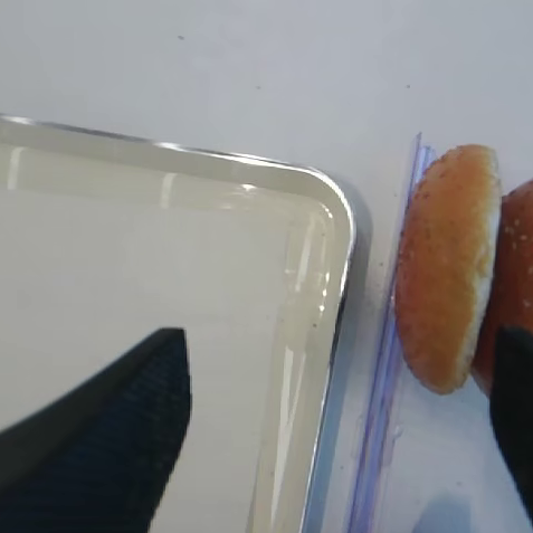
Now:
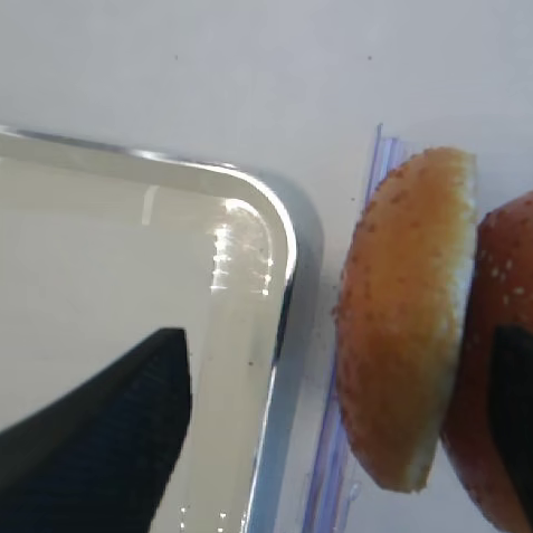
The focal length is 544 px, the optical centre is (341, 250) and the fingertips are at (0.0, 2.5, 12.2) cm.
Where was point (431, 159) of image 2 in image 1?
[465, 150]
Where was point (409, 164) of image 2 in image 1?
[448, 154]
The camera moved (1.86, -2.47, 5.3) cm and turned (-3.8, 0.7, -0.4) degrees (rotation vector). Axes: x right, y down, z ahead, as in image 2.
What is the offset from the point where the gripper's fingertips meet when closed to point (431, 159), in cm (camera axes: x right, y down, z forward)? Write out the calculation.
In image 1: (465, 150)
Lens distortion: small
Without the rotation = (465, 150) rotated by (3.8, -0.7, 0.4) degrees = (461, 113)
Disparity in y = 113 - 159 = -46 px
Pixels from centre = 113 - 250 = -137 px
Depth = (focal length * move down - pixels from centre * move ahead) / disparity = (544 * (-2.47) - (-137) * 5.3) / (-46) = (-1343.68 - (-726.1)) / (-46) = -617.58 / (-46) = 13.4 cm
Right of the camera = (x - centre x) * depth / focal length = (431 - 341) * 13.4 / 544 = 2.2 cm
Down from the camera = (y - centre y) * depth / focal length = (159 - 250) * 13.4 / 544 = -2.2 cm
From the fingertips = (right, down, depth) - fingertips = (2.2, -2.2, 13.4) - (0.0, 2.5, 12.2) = (2.2, -4.7, 1.2) cm
Would the fingertips close on that exact spot? no
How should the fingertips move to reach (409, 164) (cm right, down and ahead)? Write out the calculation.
In image 1: (448, 154)
Lens distortion: small
Without the rotation = (448, 154) rotated by (3.8, -0.7, 0.4) degrees = (443, 117)
Disparity in y = 117 - 164 = -47 px
Pixels from centre = 117 - 250 = -133 px
Depth = (focal length * move down - pixels from centre * move ahead) / disparity = (544 * (-2.47) - (-133) * 5.3) / (-47) = (-1343.68 - (-704.9)) / (-47) = -638.78 / (-47) = 13.6 cm
Right of the camera = (x - centre x) * depth / focal length = (409 - 341) * 13.6 / 544 = 1.7 cm
Down from the camera = (y - centre y) * depth / focal length = (164 - 250) * 13.6 / 544 = -2.1 cm
From the fingertips = (right, down, depth) - fingertips = (1.7, -2.1, 13.6) - (0.0, 2.5, 12.2) = (1.7, -4.6, 1.4) cm
Would the fingertips close on that exact spot? no
